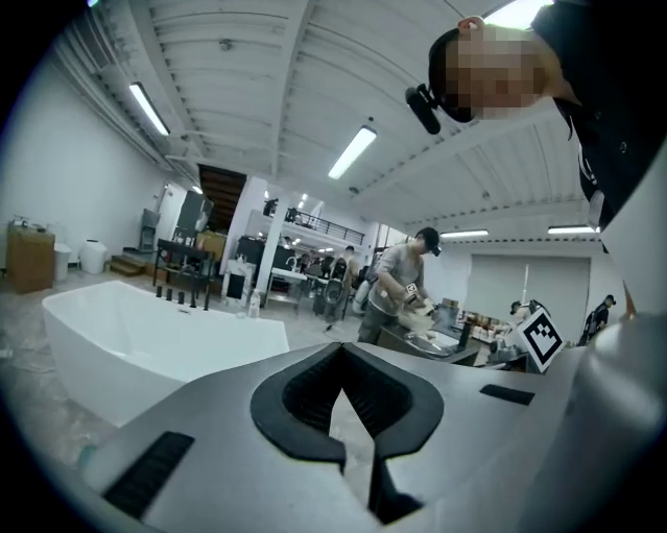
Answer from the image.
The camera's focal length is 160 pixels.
> please estimate depth for point 444,270
4.67 meters
> What distance separates point 312,156 from the camera?
2.40 meters
> I need to know: is point 409,208 over 7.9 meters from the camera? True or false?
false
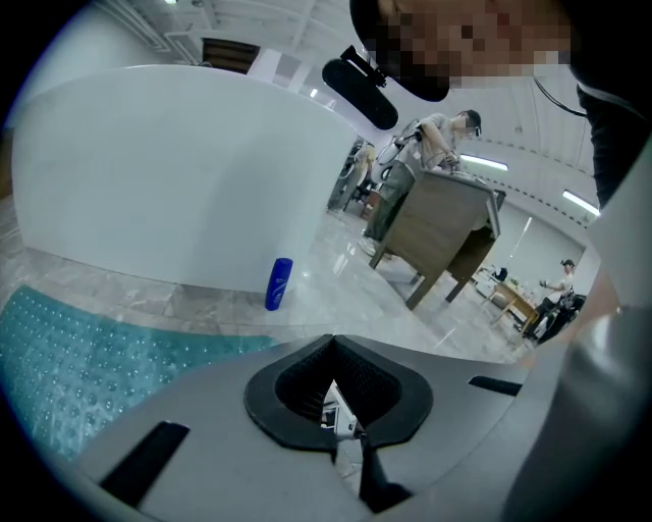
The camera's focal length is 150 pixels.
> please estimate depth for point 350,325
0.52 meters
> What distance separates point 248,160 from the camera?
0.28 meters
> I need to know: is point 335,173 over 0.18 meters from the camera? True or false?
true
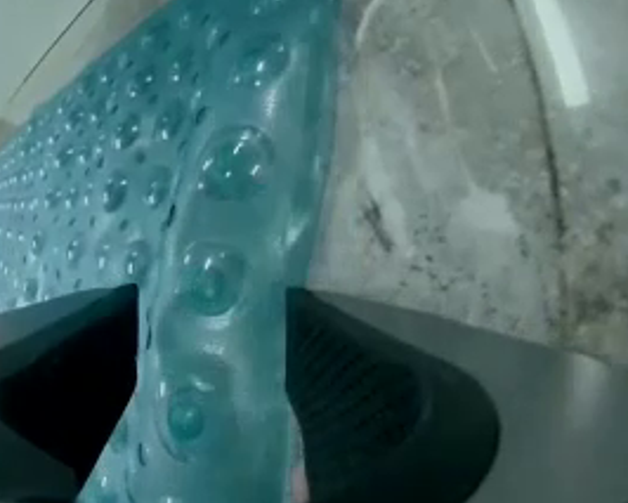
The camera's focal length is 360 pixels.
> please estimate depth for point 381,147
0.11 meters
> What distance separates point 442,218 from the camera?
0.10 meters
> I need to know: is point 402,185 over 0.2 meters from the camera? True or false?
false
